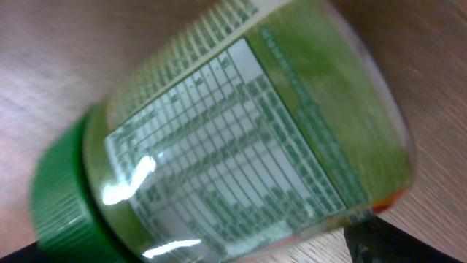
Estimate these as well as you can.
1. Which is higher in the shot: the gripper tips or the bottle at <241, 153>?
the bottle at <241, 153>
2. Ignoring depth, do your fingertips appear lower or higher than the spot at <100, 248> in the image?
higher
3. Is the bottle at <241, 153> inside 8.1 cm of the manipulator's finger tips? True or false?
true
